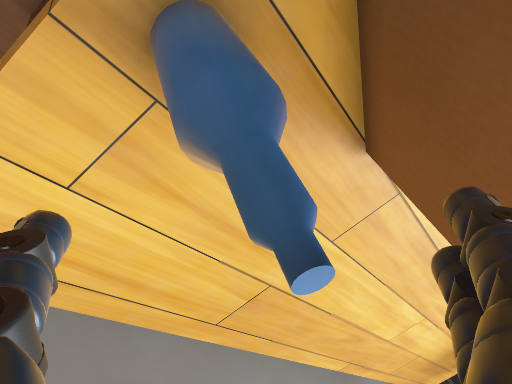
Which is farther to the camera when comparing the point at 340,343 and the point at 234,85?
the point at 340,343

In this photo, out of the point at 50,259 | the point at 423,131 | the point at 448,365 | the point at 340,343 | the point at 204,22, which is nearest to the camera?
the point at 50,259

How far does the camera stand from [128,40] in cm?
27.8

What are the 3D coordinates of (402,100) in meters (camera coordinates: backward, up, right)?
(-0.315, 0.082, 0.131)

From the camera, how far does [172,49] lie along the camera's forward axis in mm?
223

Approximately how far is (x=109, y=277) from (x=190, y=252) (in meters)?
0.108

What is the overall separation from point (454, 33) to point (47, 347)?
0.748 meters

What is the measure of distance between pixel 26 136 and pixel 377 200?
17.80 inches

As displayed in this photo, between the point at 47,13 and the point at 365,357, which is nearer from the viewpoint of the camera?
the point at 47,13

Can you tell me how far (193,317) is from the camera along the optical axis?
23.30 inches

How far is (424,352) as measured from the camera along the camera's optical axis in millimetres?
1270

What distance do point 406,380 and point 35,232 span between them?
175.1 centimetres

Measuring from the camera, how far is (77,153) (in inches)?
12.91

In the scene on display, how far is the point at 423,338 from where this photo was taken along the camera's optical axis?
1.140m

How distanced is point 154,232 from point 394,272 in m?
0.523

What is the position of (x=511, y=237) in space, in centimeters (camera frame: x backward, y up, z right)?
(-8.4, -1.1, 6.1)

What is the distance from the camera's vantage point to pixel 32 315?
78 millimetres

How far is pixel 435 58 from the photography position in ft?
0.817

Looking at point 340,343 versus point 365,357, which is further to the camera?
point 365,357

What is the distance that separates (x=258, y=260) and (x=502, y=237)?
46.8 centimetres

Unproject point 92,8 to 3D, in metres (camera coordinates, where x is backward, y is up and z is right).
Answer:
(-0.256, 0.134, -0.119)

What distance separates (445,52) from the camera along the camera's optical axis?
0.237m

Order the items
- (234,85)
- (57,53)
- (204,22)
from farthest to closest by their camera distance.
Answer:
1. (57,53)
2. (204,22)
3. (234,85)
